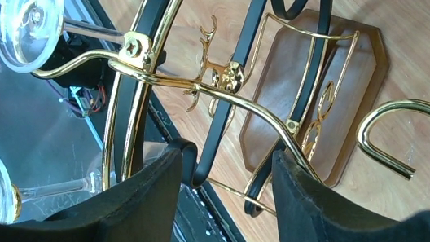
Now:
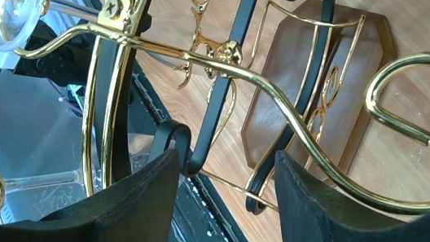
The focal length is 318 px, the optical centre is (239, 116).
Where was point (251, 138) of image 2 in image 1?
[249, 142]
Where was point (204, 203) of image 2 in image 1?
[202, 203]
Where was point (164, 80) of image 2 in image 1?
hidden
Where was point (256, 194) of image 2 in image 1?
[255, 198]
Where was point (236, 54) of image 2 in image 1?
[239, 74]
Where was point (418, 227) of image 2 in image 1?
on the gripper
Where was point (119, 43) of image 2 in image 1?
[138, 80]
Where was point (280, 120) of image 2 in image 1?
hidden
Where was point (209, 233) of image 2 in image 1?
[208, 232]
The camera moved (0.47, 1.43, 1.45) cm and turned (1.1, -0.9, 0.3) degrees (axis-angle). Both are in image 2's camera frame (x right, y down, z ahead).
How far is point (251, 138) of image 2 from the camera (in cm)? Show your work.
Match in image 1: (249, 142)
Lens distortion: small
Without the rotation = (249, 142) rotated by (-1.1, 0.9, -0.3) degrees = (254, 148)
Shift in y = 148 − 138 = 10 px
Pixels from centre = 148 − 116 = 32 px
Depth = (focal length × move down − pixels from centre × move ahead) ÷ shift = (318 × 1.43 − 32 × 1.45) ÷ 10 = (454.74 − 46.4) ÷ 10 = 408.34 ÷ 10 = 40.8 cm
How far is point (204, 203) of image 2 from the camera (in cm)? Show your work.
Match in image 1: (202, 203)
Lens distortion: small
Without the rotation = (202, 203) rotated by (-1.1, 0.9, -0.3) degrees = (207, 210)
Shift in y = 210 − 203 = 7 px, too small to triangulate
Depth by eye ≈ 45.1 cm
